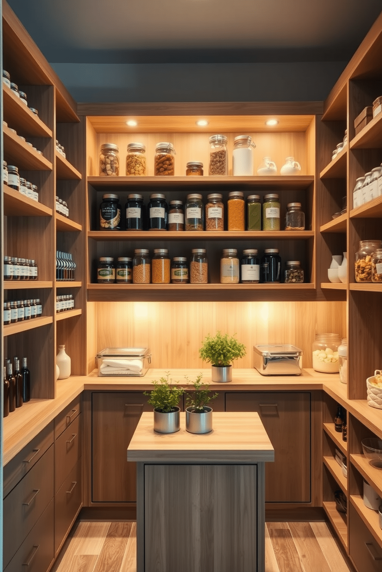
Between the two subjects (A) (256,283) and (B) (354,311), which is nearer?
(B) (354,311)

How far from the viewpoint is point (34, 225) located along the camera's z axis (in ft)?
7.79

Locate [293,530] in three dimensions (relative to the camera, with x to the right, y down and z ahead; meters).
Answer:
(0.61, 1.45, 2.65)

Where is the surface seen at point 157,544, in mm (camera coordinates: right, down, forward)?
(-137, 1050, 1812)

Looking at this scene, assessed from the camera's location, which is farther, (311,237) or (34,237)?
(311,237)

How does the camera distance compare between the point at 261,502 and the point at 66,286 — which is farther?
the point at 66,286

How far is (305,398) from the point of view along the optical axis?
273 centimetres

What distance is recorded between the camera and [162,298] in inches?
117

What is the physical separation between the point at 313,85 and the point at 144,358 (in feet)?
7.48

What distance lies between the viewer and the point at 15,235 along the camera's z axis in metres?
2.39

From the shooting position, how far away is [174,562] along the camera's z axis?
181cm

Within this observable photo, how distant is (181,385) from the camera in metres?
2.72

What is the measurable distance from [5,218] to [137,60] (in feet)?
5.32

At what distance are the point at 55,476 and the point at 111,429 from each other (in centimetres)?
57

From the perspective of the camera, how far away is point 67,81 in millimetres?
3254

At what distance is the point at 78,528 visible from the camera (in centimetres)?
269

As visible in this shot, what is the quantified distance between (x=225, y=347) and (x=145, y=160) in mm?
1359

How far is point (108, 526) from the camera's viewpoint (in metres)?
2.71

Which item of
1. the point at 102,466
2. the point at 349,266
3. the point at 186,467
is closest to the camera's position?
the point at 186,467

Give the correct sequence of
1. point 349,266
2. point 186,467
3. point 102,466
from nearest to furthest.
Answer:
point 186,467, point 349,266, point 102,466

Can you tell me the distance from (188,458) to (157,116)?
2.11 m

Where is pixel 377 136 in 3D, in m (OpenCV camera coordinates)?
(0.86, -0.69, 2.07)

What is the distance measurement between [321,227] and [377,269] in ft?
3.04
